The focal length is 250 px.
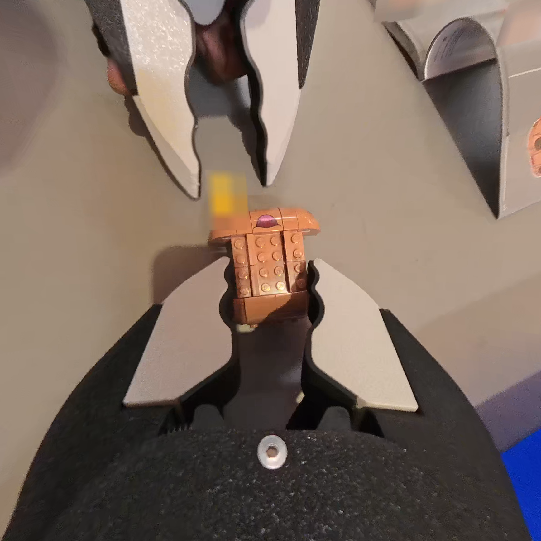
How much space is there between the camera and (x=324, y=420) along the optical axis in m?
0.06

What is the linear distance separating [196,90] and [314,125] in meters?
0.09

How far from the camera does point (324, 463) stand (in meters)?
0.05

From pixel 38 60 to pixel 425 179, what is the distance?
0.28 meters

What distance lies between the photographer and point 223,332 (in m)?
0.08

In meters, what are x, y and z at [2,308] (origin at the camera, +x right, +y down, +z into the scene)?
(-0.146, 0.021, 0.138)

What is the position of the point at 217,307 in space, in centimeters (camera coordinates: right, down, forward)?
(-1.9, 1.4, 9.2)

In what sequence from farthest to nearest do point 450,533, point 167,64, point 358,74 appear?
1. point 358,74
2. point 167,64
3. point 450,533

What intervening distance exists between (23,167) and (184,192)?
0.10m

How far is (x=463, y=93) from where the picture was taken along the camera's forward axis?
223mm

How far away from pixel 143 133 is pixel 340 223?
14.8cm

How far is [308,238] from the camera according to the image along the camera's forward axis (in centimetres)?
17.3

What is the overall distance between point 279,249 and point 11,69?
0.693ft

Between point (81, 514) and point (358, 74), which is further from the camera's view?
point (358, 74)

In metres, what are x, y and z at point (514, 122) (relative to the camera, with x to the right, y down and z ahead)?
(0.173, -0.104, 0.179)

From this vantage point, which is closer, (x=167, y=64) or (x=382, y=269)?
(x=167, y=64)

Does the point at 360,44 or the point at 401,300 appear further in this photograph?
the point at 360,44

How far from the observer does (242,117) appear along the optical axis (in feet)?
0.61

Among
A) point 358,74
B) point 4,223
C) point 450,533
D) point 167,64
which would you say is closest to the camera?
point 450,533

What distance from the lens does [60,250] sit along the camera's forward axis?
5.85 inches

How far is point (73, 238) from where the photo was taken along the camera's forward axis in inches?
5.95

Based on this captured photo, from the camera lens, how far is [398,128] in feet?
0.67
